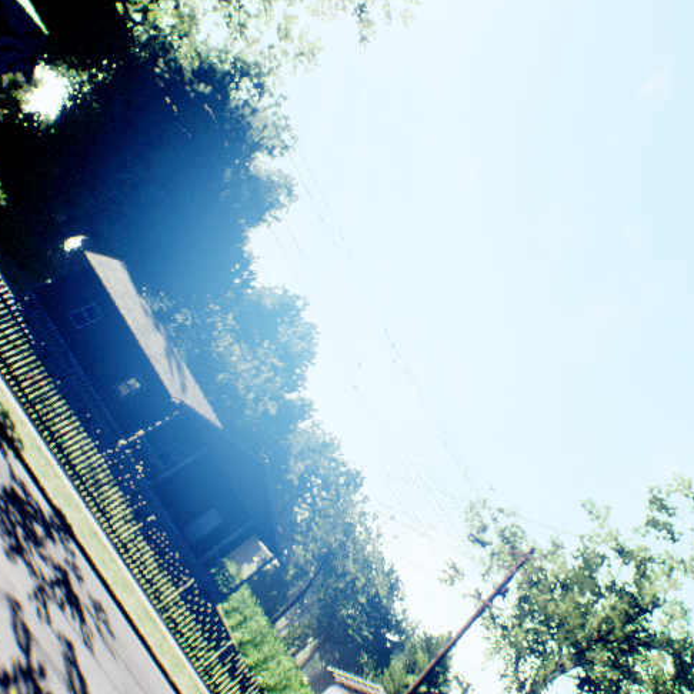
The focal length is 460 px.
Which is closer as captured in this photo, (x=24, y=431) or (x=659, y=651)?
(x=24, y=431)

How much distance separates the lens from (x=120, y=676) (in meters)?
8.83

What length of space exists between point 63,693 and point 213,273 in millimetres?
64009

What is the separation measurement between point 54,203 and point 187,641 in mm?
48103

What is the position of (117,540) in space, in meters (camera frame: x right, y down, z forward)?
(-6.98, 5.84, 14.56)

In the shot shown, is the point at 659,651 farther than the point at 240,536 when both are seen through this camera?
No

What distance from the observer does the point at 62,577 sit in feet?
29.3

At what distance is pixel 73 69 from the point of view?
55.3 metres

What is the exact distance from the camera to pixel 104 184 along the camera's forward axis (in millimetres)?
54140

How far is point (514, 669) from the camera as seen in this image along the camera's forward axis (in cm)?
2284

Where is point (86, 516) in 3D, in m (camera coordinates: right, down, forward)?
(-7.03, 4.52, 12.91)

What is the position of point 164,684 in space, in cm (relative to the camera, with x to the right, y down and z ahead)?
(-422, 782, 1121)

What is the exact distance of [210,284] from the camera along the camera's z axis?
6868 cm

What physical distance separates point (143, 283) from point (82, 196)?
24410 mm

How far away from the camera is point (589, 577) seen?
1961 cm

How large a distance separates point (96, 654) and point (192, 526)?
76.6ft

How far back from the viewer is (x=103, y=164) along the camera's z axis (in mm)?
47587

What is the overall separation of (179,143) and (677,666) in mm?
60495

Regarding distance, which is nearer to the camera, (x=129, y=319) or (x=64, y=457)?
(x=64, y=457)

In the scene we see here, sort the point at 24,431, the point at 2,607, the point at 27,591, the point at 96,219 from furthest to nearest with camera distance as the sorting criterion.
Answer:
the point at 96,219, the point at 24,431, the point at 27,591, the point at 2,607

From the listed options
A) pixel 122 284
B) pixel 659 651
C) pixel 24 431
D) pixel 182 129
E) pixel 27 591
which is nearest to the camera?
pixel 27 591

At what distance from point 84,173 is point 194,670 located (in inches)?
2002

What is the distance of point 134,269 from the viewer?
7161cm
